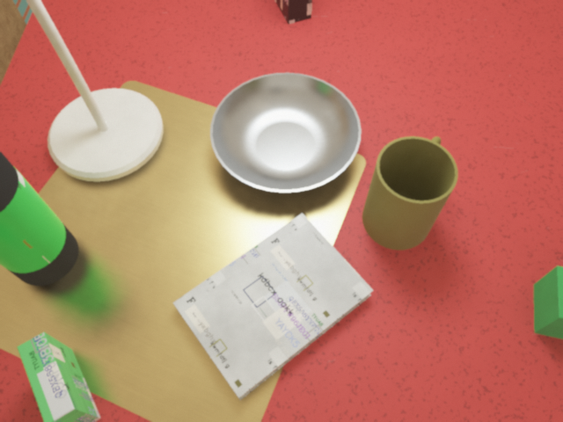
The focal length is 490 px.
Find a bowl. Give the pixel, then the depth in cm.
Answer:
(285, 132), 66.3 cm

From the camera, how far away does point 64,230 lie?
55.0cm

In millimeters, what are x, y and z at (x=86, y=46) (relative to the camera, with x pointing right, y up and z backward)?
(-302, 256, -755)

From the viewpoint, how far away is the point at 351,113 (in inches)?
25.09

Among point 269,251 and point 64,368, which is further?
point 269,251

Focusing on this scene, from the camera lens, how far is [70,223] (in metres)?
0.602

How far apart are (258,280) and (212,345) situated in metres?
0.087

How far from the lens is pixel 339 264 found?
555 millimetres

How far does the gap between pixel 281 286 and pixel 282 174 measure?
6.19 inches

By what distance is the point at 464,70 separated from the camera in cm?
72.2

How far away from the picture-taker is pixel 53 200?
0.619m

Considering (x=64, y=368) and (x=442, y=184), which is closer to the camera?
(x=64, y=368)

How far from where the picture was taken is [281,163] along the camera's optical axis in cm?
63.9

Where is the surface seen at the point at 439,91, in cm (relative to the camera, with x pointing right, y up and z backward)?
(22.8, 17.2, -70.3)

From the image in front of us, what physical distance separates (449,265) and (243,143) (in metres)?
0.303

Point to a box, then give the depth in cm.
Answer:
[57,381], 44.3 cm

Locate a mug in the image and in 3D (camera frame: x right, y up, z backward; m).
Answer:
(411, 179), at (0.157, 0.038, -0.589)

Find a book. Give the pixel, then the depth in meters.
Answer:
(272, 303), 0.533 meters

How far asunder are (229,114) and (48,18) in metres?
0.237

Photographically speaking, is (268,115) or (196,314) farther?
(268,115)

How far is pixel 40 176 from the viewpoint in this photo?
63.8cm
